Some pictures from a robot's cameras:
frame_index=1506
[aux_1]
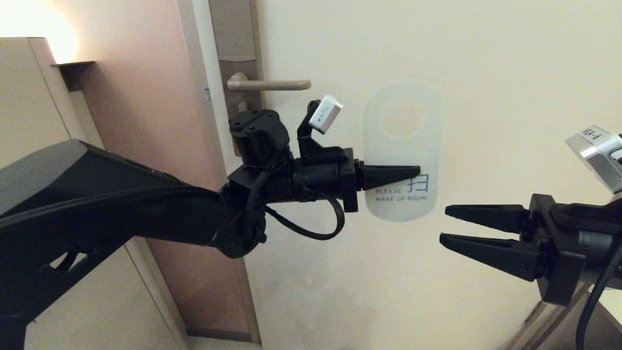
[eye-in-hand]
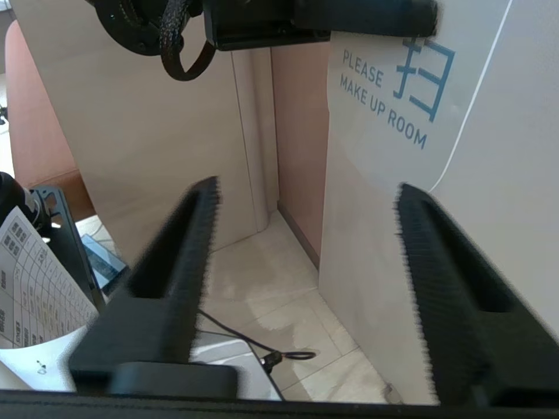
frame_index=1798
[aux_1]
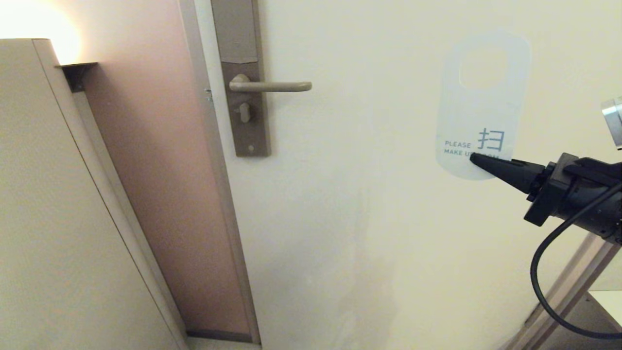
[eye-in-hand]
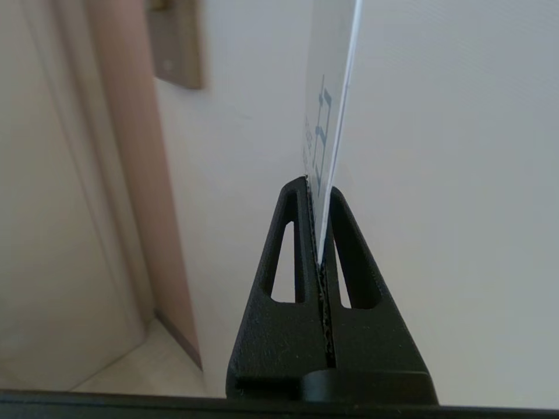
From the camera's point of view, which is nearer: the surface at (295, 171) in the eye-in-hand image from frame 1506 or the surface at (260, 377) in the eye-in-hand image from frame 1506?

the surface at (260, 377) in the eye-in-hand image from frame 1506

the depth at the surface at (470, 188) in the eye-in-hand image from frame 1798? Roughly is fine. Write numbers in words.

twenty-three centimetres

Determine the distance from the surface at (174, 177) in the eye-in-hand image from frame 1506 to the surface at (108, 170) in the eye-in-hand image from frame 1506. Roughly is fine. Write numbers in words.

fifteen centimetres

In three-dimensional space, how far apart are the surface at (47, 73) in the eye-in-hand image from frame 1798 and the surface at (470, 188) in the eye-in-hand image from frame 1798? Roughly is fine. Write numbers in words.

sixty-seven centimetres

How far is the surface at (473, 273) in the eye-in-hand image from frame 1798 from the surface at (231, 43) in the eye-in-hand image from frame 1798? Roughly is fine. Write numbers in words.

twenty-eight centimetres

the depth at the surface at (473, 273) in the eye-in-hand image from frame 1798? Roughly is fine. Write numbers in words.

twenty-five centimetres

